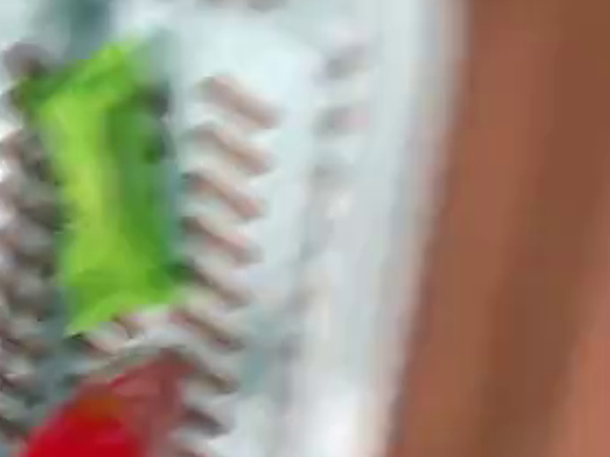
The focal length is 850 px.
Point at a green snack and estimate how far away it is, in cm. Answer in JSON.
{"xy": [88, 110], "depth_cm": 36.1}
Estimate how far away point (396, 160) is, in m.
0.224
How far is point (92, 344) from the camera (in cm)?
41.7
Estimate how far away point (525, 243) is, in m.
0.404
